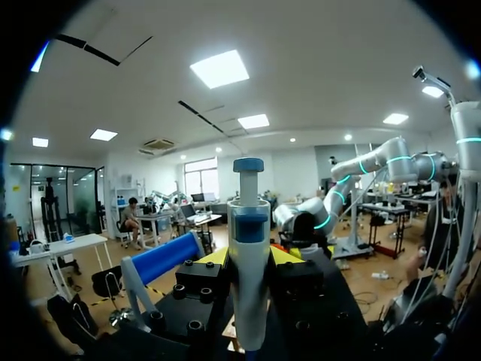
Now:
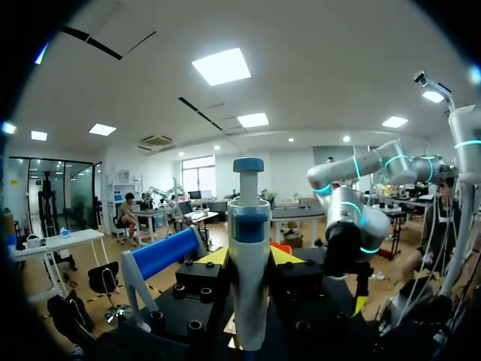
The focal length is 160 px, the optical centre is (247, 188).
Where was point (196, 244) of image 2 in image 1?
[196, 247]
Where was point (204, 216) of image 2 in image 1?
[207, 219]
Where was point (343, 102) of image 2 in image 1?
[343, 101]
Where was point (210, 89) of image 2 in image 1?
[209, 92]
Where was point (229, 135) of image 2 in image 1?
[230, 137]
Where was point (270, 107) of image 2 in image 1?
[270, 108]
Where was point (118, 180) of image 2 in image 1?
[120, 184]
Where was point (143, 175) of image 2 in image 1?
[145, 179]
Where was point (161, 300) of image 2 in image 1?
[162, 301]
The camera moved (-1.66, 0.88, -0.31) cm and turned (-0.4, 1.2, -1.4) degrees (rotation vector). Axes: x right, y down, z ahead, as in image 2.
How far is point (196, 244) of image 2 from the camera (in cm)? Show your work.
In image 1: (196, 247)
Lens distortion: too large to triangulate
Estimated depth ≈ 48.5 cm
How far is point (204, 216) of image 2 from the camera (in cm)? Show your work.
In image 1: (207, 219)
Lens distortion: small
With the camera's turn undone = (207, 219) rotated by (0.4, -1.2, 1.4) degrees = (203, 217)
Shift in x = 203 - 204 = -1 px, too small to triangulate
Estimated depth ≈ 241.7 cm
